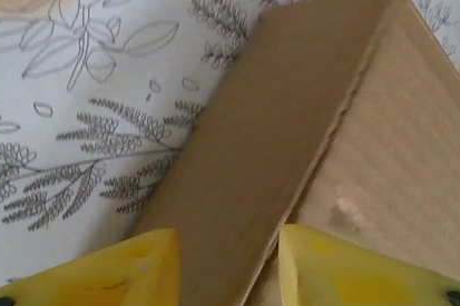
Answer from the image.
Estimate the distance from the camera to the box at (343, 128). I need it in cm. Number only. -> 10.7
If I want the fingers aimed exactly at the box at (343, 128), how do I shift them without going forward? I need it in cm. -> right 2.8 / up 1.6
